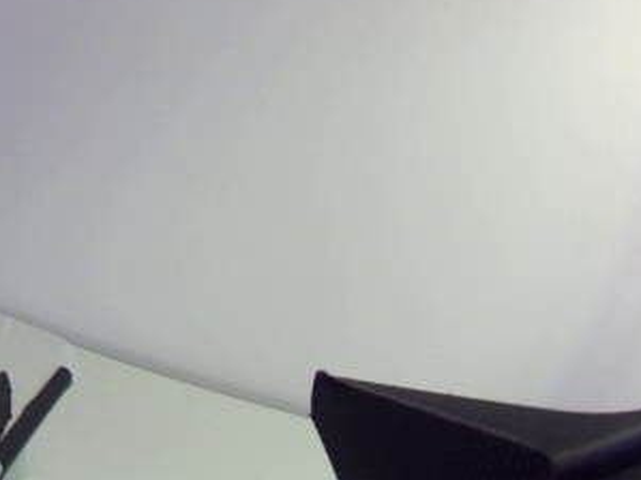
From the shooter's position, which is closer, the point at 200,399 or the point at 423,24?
the point at 423,24

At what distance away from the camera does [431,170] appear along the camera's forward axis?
0.597m

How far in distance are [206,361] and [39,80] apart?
0.443 metres

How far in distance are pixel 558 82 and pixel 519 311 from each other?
0.316m

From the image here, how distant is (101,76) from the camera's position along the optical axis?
1.723 feet

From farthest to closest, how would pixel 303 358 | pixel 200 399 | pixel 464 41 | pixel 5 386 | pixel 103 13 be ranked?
pixel 303 358 > pixel 200 399 > pixel 464 41 > pixel 103 13 > pixel 5 386

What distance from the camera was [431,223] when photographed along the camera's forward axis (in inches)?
24.35

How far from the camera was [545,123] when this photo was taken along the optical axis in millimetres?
592

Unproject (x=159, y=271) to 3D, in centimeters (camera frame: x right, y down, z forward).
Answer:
(-20.8, 4.0, 60.7)

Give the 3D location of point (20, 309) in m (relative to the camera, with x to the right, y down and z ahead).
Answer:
(-0.431, 0.102, 0.607)

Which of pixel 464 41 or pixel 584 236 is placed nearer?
pixel 464 41

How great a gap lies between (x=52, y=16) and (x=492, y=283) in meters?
0.672

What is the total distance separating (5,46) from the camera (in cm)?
49.6

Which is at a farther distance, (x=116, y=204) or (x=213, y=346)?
(x=213, y=346)

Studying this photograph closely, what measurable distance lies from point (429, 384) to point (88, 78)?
626 millimetres

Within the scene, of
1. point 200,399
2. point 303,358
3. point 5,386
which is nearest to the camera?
point 5,386

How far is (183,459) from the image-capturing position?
0.503 meters

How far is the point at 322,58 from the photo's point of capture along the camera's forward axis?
1.793 feet

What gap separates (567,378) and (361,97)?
0.550 m

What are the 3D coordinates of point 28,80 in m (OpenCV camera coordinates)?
(-0.355, -0.212, 0.514)

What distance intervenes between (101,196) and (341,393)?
560 mm

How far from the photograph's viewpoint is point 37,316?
0.612 meters

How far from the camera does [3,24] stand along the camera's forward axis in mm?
486
